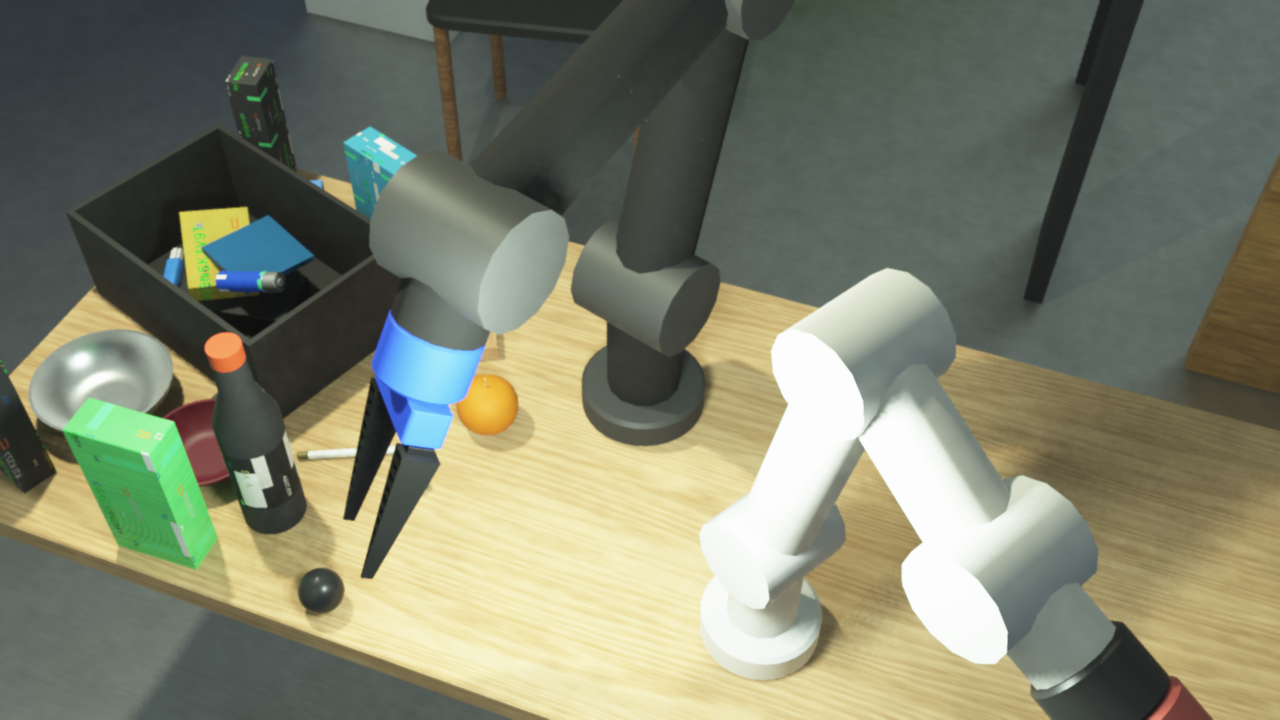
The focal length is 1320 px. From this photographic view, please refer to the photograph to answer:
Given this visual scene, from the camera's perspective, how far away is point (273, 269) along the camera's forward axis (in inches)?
54.31

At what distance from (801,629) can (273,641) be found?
3.808ft

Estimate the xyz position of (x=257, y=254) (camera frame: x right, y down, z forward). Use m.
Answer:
(-0.405, -0.112, 1.392)

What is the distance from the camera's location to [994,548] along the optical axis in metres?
0.79

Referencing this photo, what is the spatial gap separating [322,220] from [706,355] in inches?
17.58

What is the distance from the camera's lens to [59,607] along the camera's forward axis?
208.3 cm

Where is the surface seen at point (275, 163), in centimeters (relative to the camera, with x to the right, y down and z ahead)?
(-40.0, -21.6, 144.3)

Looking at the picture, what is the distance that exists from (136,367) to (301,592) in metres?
0.37

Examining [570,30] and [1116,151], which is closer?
[570,30]

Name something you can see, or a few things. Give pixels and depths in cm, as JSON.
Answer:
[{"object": "battery", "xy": [250, 281], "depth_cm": 133.3}, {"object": "box", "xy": [260, 108], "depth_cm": 146.2}]

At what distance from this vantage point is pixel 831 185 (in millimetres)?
2815

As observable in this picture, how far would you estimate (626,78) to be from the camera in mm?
984

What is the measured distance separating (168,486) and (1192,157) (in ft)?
8.06

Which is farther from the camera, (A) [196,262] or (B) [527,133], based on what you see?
(A) [196,262]

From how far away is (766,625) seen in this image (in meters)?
1.13

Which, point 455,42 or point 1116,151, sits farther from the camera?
point 455,42

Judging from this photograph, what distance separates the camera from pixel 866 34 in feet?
10.51

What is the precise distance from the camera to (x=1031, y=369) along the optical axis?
1.41 metres
